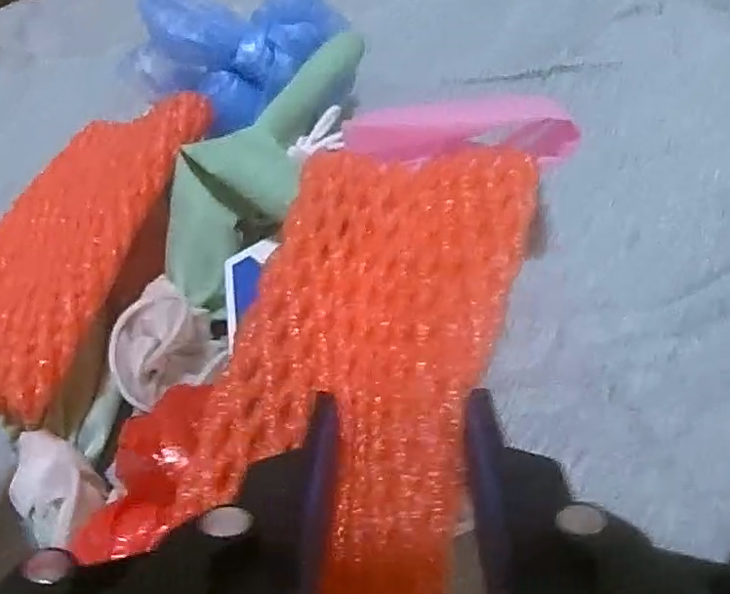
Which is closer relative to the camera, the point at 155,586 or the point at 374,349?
the point at 155,586

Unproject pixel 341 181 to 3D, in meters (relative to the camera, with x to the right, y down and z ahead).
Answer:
(-0.007, -0.031, 0.159)

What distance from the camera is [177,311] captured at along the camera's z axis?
0.184 m

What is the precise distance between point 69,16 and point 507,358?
0.678m

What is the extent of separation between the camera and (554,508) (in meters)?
0.081

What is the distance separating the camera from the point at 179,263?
0.202 meters

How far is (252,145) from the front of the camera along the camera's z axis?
0.184m

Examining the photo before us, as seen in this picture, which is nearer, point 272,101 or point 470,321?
point 470,321

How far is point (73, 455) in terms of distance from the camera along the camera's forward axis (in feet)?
0.529

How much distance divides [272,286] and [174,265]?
3.00 inches

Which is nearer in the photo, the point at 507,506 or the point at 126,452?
the point at 507,506

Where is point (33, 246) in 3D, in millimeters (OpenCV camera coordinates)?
(-126, -17, 202)

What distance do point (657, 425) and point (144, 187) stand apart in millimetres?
183

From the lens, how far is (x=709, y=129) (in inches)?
9.07

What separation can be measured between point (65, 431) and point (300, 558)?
0.408 feet

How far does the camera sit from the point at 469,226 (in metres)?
0.144

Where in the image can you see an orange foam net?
(400, 312)

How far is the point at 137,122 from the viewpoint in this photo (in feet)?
0.768
